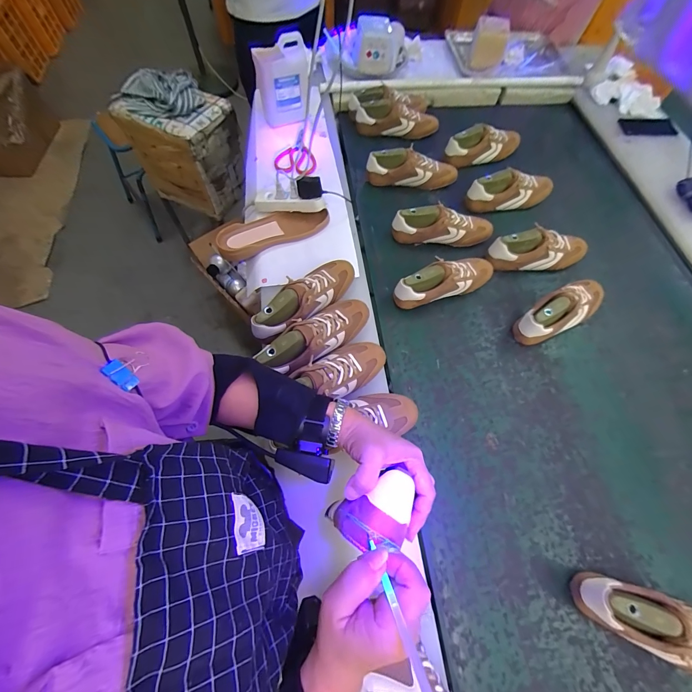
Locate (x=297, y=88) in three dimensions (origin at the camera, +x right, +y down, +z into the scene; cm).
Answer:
(-13.4, -72.1, 89.7)

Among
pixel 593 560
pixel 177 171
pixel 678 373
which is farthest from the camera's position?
pixel 177 171

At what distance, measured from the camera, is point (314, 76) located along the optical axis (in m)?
1.07

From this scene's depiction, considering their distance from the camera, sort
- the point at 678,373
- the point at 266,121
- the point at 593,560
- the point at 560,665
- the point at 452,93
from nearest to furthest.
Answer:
the point at 560,665
the point at 593,560
the point at 678,373
the point at 266,121
the point at 452,93

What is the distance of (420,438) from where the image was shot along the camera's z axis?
2.065 ft

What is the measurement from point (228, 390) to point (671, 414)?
888 mm

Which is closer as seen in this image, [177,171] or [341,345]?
[341,345]

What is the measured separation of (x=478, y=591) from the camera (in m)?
0.54

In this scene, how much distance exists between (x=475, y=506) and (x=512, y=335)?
1.256 ft

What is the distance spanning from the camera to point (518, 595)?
542 millimetres

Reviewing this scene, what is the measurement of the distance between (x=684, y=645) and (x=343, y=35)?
5.358 ft

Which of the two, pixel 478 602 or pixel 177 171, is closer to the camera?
pixel 478 602

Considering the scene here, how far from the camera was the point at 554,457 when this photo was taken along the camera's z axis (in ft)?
2.08

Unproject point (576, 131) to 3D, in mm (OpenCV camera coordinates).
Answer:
(735, -683, 1024)

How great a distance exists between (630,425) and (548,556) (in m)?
0.33

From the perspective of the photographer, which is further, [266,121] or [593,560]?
[266,121]

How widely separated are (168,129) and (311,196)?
0.79 metres

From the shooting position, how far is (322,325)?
0.61 metres

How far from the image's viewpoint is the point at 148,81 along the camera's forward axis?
3.874 feet

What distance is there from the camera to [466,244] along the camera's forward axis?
2.750ft

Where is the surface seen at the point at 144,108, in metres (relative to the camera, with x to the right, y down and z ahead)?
(-0.737, -0.869, 1.174)

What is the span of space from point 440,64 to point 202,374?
145.7cm

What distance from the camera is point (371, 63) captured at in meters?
1.03
